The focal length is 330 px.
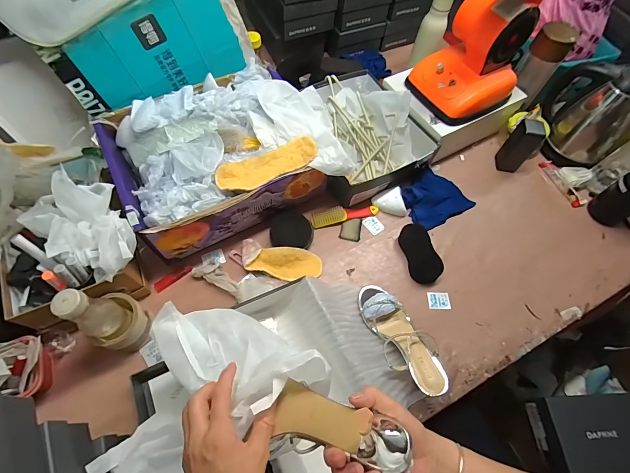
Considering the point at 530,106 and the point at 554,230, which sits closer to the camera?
the point at 554,230

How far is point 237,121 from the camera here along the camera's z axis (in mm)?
683

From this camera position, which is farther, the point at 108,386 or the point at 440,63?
the point at 440,63

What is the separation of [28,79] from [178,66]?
28.0 cm

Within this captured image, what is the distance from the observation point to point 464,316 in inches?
26.36

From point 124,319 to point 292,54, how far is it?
2.552 ft

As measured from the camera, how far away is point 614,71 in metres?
0.703

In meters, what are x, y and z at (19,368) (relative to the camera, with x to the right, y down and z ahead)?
(-0.488, 0.218, 0.537)

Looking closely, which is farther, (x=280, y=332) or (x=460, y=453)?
(x=280, y=332)

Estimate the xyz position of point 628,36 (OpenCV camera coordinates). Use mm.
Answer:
(838, -534, 872)

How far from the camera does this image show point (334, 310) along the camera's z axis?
578mm

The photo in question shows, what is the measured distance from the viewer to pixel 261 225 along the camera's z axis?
0.732 m

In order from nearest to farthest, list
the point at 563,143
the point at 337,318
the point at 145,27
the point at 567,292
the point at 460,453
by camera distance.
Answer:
the point at 460,453 < the point at 337,318 < the point at 145,27 < the point at 567,292 < the point at 563,143

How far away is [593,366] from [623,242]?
0.448m

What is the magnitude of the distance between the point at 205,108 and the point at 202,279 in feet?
1.161

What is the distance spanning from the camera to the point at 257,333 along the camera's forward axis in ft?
1.480

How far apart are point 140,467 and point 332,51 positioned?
1.077 m

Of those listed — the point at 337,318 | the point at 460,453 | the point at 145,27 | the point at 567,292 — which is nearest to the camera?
the point at 460,453

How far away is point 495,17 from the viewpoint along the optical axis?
64.2 cm

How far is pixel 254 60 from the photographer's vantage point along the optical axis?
2.426ft

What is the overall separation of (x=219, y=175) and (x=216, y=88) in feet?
0.770

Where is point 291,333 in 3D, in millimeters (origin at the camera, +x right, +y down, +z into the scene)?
(-45, 185, 621)

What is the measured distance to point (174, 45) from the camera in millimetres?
658
